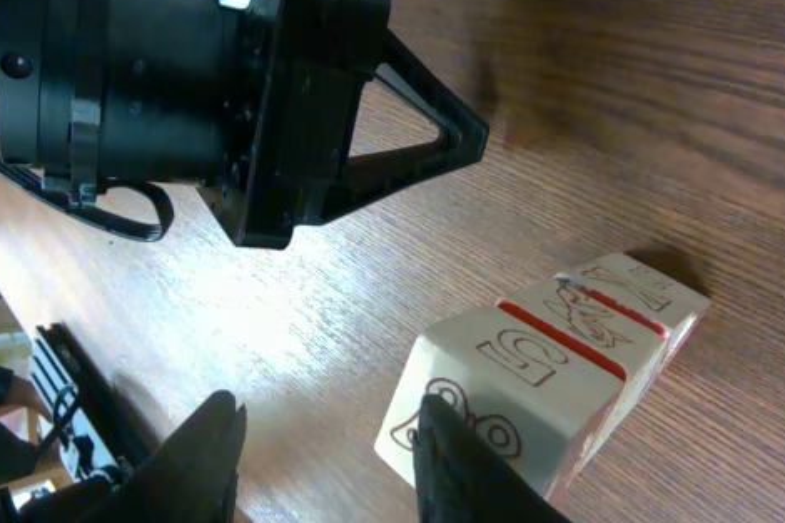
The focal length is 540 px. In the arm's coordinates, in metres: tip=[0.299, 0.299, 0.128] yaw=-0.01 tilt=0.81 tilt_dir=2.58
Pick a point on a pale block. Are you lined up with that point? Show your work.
Pale block: pixel (531, 395)
Where the gripper would land if lowered straight down: (576, 306)
Offset right in the picture ≈ 0.029 m (as if seen from straight overhead; perspective puts the point's pixel left of the landing spot)
Offset up in the picture ≈ 0.005 m (as if seen from straight overhead; perspective puts the point's pixel below the landing spot)
Picture right, in the arm's axes = (cos(yaw), sin(yaw)) = (cos(-0.01), sin(-0.01)) = (1.000, -0.010)
Picture up, in the arm's axes = (-sin(yaw), cos(yaw)) = (0.010, 1.000)
Move = offset right × picture right + offset up × picture up = 0.029 × (1.000, -0.010) + 0.005 × (0.010, 1.000) = (0.029, 0.005) m
Target = tip + move = (0.299, 0.299) + (0.029, 0.005) = (0.328, 0.304) m
Distance to move = √(0.029² + 0.005²) = 0.029 m
Lined up (within 0.02 m)? 0.029 ≥ 0.02, so no
